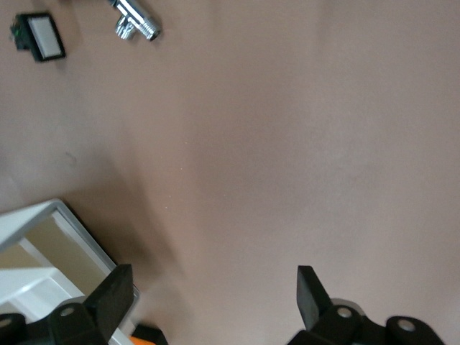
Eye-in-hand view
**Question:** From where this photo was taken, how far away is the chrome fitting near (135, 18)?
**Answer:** Around 27.3 centimetres.

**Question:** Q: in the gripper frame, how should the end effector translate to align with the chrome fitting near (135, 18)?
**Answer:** Left by 8.6 centimetres, then up by 20.7 centimetres.

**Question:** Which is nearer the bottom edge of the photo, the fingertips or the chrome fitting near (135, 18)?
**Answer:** The fingertips.

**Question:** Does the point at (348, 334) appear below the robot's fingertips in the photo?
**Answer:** Yes.

